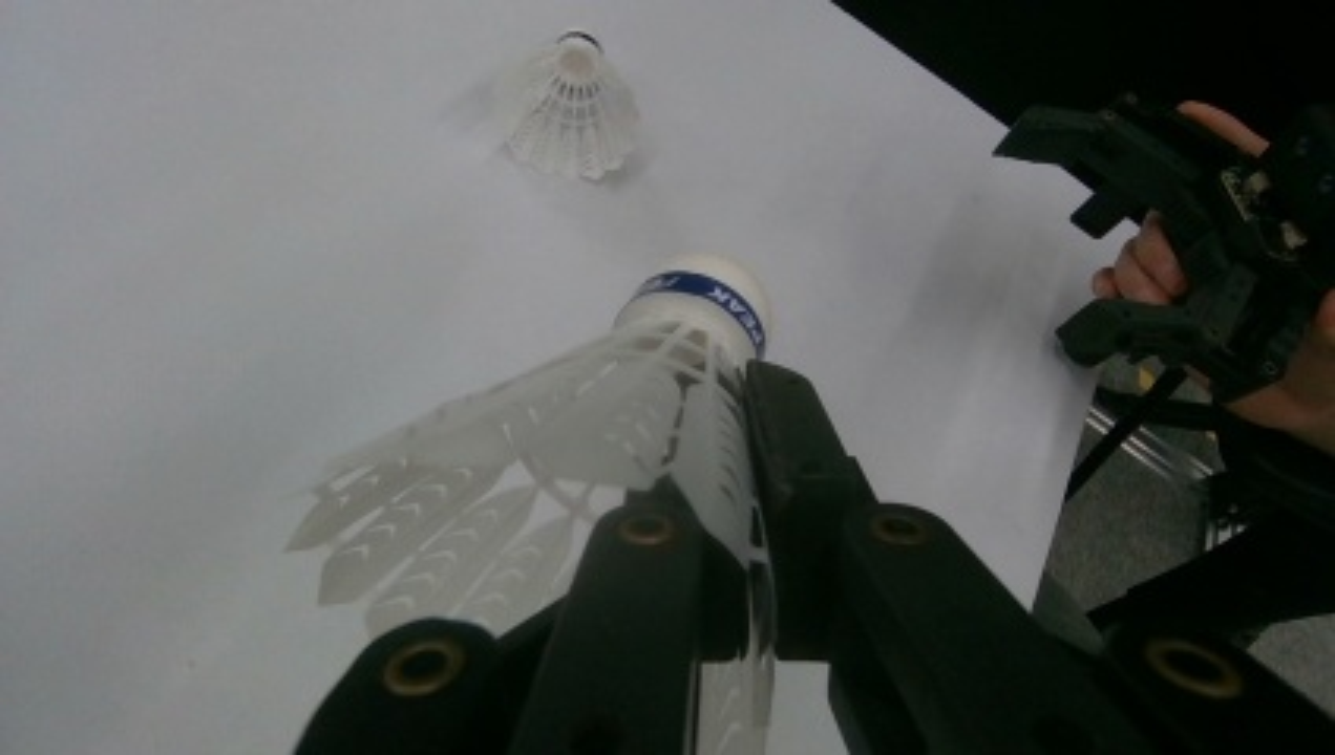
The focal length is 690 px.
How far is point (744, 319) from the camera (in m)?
0.145
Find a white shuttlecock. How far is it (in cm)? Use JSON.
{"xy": [562, 95], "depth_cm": 34.0}
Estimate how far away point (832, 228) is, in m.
0.364
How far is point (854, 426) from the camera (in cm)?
31.5
